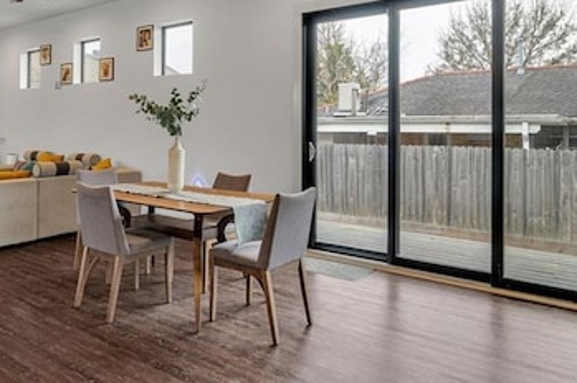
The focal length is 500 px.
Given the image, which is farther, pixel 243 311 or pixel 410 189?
pixel 410 189

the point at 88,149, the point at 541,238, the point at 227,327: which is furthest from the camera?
the point at 88,149

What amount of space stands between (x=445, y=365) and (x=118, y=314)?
2.02 meters

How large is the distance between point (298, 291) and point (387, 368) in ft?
4.24

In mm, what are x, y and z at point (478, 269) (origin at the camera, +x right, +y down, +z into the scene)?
(1506, 611, 4364)

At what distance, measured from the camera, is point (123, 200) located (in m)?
3.45

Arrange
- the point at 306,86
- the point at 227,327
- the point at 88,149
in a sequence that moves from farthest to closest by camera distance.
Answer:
1. the point at 88,149
2. the point at 306,86
3. the point at 227,327

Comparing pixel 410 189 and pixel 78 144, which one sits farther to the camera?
pixel 78 144

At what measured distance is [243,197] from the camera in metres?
3.65

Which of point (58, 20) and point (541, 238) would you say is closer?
point (541, 238)

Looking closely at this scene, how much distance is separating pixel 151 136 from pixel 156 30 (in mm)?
1347

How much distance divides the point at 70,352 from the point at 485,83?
3.60 metres

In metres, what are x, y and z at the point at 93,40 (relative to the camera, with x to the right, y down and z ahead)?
(-2.82, -2.18, 6.69)

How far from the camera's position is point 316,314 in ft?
11.7

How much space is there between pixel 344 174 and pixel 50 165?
125 inches

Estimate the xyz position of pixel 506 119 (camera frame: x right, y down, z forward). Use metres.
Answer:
(1.67, -0.58, 4.08)

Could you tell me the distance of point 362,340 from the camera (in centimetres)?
317

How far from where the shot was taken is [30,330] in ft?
9.87

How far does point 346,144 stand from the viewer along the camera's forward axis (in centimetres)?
491

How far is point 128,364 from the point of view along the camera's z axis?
8.84 ft

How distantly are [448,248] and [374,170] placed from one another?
0.91m

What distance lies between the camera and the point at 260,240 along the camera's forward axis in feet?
11.2

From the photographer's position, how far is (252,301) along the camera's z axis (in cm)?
375
